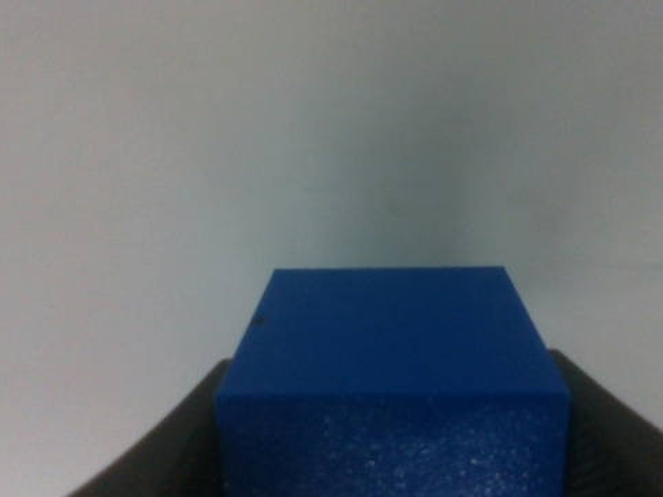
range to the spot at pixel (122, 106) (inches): 5.7
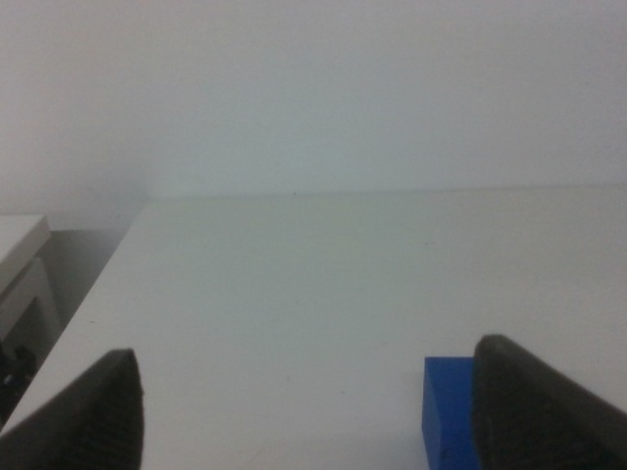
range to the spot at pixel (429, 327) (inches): 16.6
